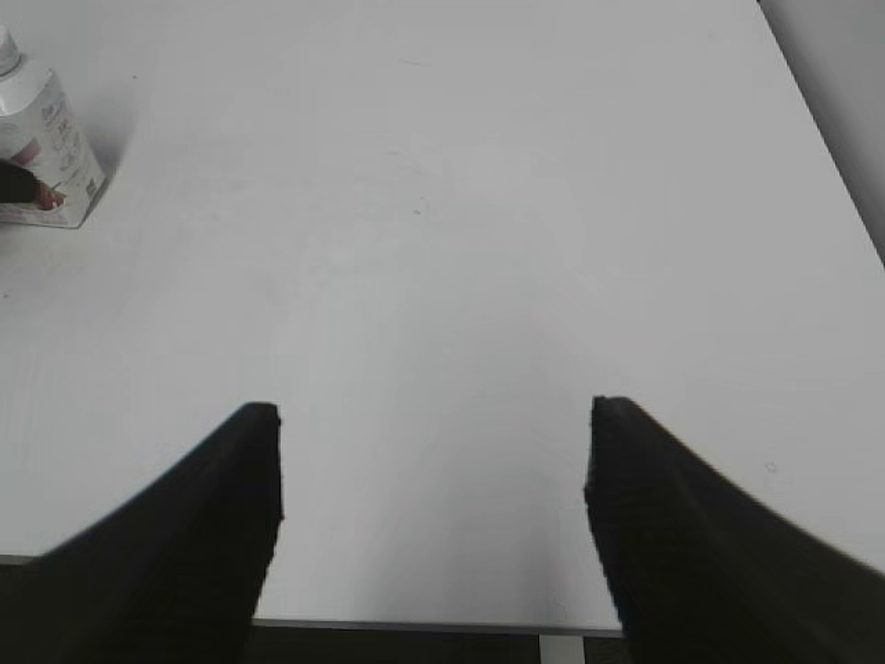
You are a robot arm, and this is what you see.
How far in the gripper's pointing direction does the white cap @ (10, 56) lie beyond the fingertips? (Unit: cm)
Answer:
30.5 cm
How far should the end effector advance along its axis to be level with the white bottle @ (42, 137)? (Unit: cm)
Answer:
31.3 cm
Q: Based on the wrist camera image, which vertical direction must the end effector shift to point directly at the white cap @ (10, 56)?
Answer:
up
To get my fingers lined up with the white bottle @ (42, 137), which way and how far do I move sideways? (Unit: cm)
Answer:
left by 22.7 cm
